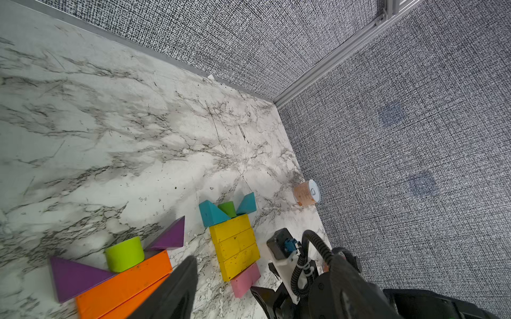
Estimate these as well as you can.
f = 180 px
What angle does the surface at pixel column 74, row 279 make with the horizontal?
2°
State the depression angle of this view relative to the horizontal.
35°
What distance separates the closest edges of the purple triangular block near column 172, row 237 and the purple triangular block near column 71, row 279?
4.4 centimeters
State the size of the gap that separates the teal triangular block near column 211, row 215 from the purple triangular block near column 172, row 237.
4.7 centimeters
